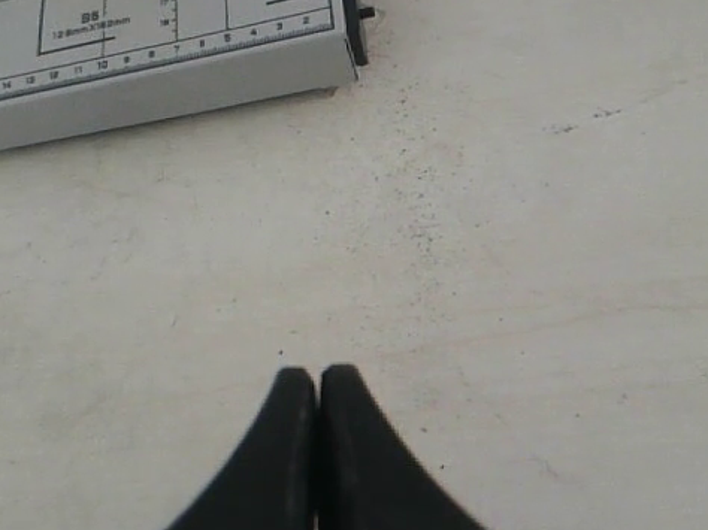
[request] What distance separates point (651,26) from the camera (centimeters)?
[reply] 28 centimeters.
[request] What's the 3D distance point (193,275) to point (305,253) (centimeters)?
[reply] 4 centimeters.
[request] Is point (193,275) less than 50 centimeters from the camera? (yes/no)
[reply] Yes.
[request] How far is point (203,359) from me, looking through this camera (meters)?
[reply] 0.27 meters.
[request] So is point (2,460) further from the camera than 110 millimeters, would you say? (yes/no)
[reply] Yes.
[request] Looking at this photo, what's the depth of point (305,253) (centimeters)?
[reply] 27 centimeters.
